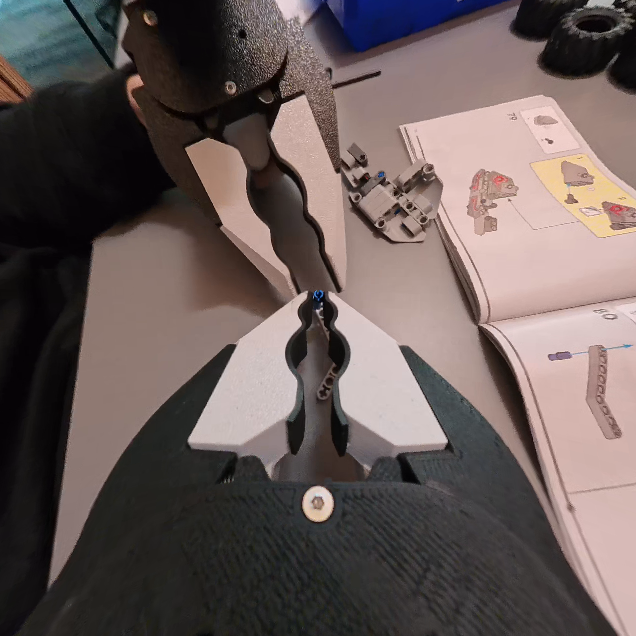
Of pixel column 23, row 66 and pixel column 257, row 177, the more distant from the viewpoint is pixel column 23, row 66.
The camera sees pixel column 134, row 43 at a depth of 122 millimetres.
The distance separating pixel column 134, row 43 and pixel column 23, row 66 is roughly 3350 millimetres.
Straight-line distance, pixel column 257, row 177 to pixel column 169, row 180: 108 millimetres.
The distance between the camera and pixel column 56, row 593 comes out to 43 millimetres.
